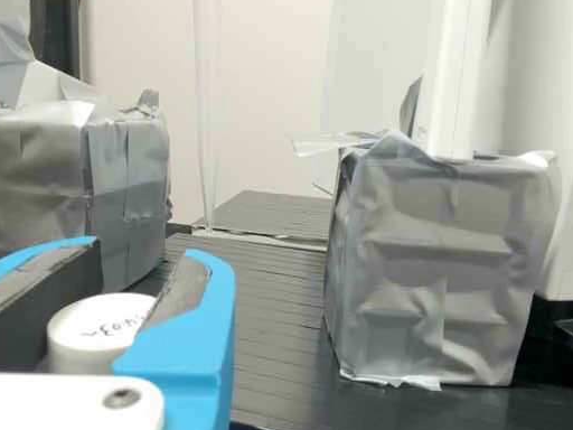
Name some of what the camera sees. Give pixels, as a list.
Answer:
- white round cap (92, 337)

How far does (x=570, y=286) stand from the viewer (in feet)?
0.846

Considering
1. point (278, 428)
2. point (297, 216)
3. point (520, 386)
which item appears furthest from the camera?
point (297, 216)

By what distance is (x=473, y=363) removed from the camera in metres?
0.246

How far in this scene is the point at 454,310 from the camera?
0.241 metres

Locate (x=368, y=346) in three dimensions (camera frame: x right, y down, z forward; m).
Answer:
(0.041, 0.066, 0.244)

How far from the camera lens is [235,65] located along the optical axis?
107.6 centimetres

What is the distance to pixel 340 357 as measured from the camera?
0.815 feet

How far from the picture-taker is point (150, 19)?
43.27 inches

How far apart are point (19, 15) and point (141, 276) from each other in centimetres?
18.2

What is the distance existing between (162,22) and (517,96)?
97.8 cm

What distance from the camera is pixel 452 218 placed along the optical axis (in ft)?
0.758

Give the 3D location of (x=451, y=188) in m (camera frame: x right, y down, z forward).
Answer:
(0.076, -0.012, 0.228)

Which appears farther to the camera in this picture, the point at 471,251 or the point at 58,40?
the point at 58,40

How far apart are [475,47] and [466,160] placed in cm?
5.0

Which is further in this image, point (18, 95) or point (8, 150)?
point (18, 95)

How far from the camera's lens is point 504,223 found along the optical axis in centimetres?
23.1

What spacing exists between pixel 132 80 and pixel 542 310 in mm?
1066
